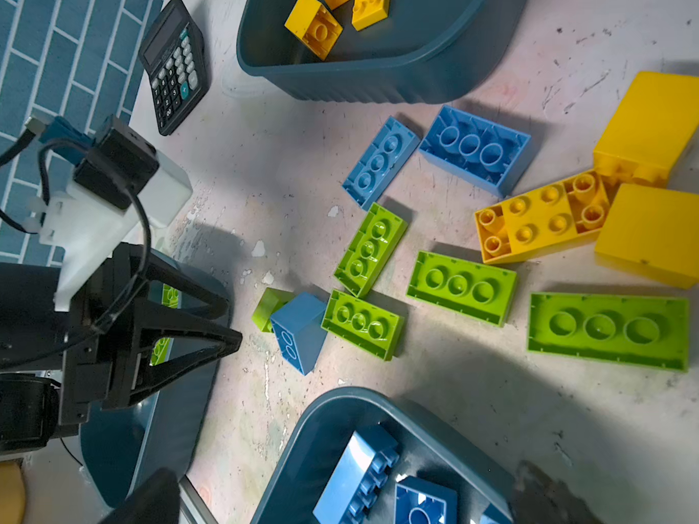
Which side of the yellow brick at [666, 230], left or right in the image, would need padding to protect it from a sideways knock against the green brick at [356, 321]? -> left
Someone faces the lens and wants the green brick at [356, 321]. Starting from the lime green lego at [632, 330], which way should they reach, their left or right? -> right
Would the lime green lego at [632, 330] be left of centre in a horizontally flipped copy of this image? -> yes
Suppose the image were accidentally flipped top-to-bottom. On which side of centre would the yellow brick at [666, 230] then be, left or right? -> right
